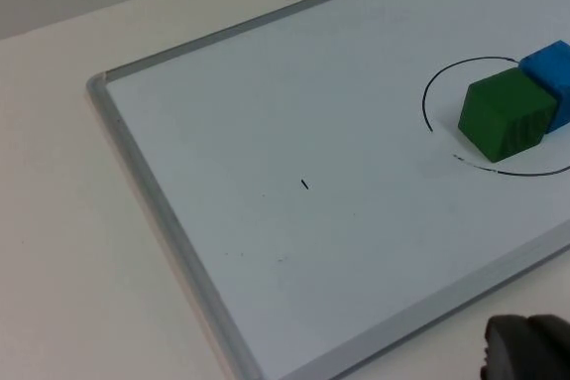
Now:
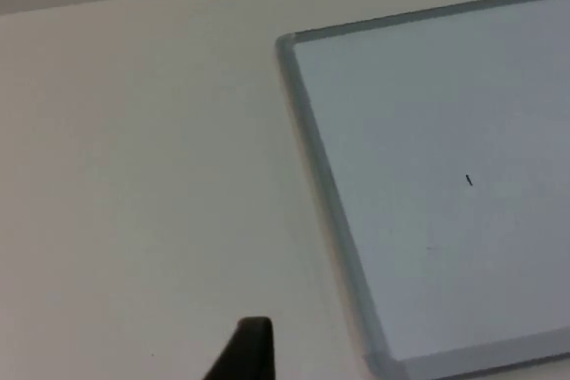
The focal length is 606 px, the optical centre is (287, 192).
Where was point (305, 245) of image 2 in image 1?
[160, 290]
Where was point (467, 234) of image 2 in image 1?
[314, 238]
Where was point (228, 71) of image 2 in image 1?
[40, 126]
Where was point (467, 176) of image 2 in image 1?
[302, 181]
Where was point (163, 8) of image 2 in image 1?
out of view
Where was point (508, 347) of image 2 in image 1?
[372, 337]
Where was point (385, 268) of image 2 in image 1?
[244, 292]
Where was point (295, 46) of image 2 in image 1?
[108, 85]
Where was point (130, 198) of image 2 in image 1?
out of view
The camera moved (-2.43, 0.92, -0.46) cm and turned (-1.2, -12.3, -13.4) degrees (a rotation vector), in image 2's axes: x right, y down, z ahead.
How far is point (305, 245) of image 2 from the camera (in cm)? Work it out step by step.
In image 1: (160, 290)
Lens distortion: small
With the camera's turn undone = (160, 290) rotated by (1.2, 12.3, 13.4) degrees = (274, 259)
Shift in x = 274 - 305 = -31 px
Pixels from centre = 274 - 287 = -13 px
Depth = (focal length * move right - pixels from centre * move ahead) / shift = (606 * (-2.43) - (-13) * (-0.46)) / (-31) = (-1472.58 - 5.98) / (-31) = -1478.56 / (-31) = 47.7 cm
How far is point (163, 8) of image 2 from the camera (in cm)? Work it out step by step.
In image 1: out of view, so can't triangulate
Depth ≈ 69.8 cm
